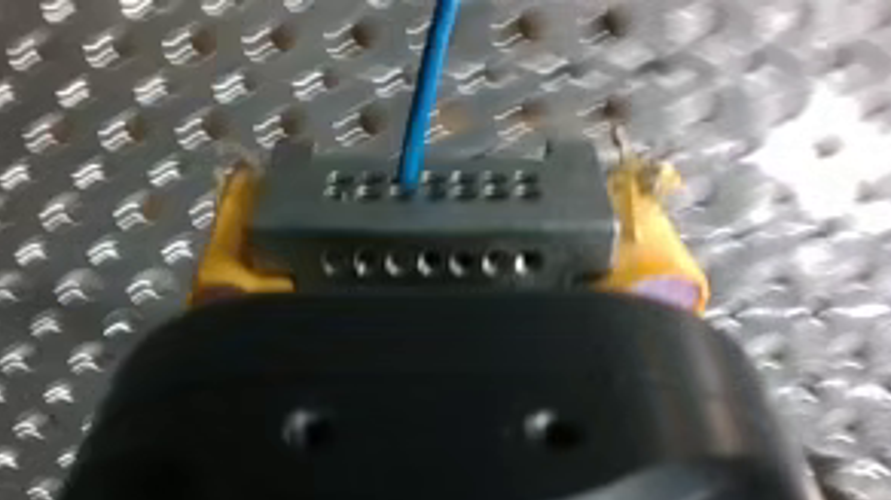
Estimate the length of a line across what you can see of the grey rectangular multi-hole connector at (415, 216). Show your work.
Actual span ≈ 4.8 cm
Edge pixels: (251, 218), (611, 214)
Span in the image = √((611 - 251)² + (218 - 214)²) = 360 px
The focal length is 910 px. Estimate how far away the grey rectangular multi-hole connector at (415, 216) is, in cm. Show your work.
Depth = focal length × actual span / span in the image = 910 × 4.8 / 360 = 12.1 cm
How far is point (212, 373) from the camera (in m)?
0.085
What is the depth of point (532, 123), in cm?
22.5
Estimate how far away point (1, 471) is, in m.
0.267
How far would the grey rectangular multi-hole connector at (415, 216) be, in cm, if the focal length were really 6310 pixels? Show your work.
Depth = focal length × actual span / span in the image = 6310 × 4.8 / 360 = 84.1 cm
